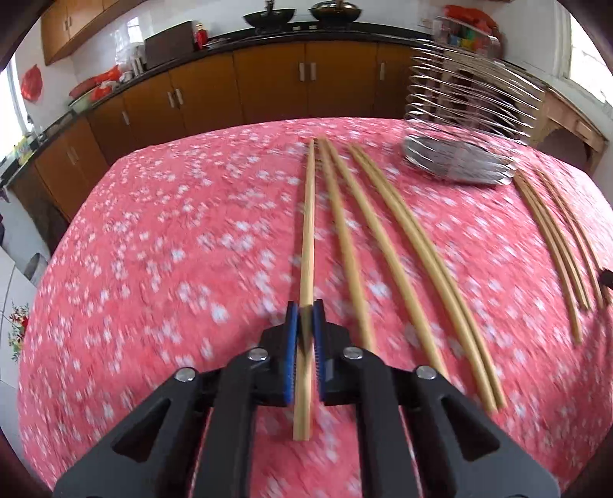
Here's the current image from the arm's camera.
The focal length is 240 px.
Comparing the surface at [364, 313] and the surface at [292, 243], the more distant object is the surface at [292, 243].
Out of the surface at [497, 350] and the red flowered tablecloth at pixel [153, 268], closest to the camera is the surface at [497, 350].
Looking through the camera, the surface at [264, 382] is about 7 cm away.
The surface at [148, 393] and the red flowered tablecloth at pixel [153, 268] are 9 cm apart.
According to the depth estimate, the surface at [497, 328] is 11 cm from the camera.
